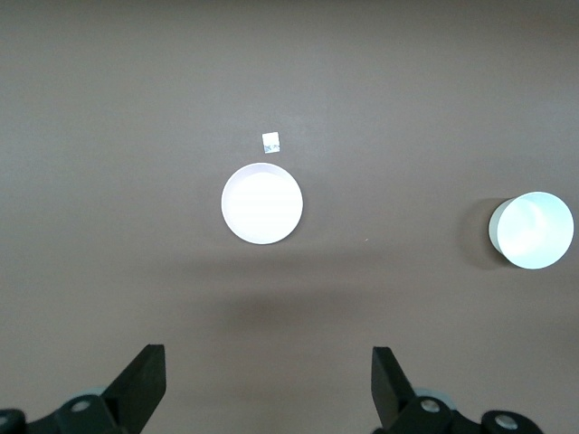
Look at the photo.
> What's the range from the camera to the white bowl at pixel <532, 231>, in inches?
22.1
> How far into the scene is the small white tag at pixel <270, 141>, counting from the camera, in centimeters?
54.5
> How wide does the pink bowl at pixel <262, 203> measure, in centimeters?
12.8
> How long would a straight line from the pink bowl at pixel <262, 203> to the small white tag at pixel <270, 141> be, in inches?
3.9
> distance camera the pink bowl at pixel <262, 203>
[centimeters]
55.5
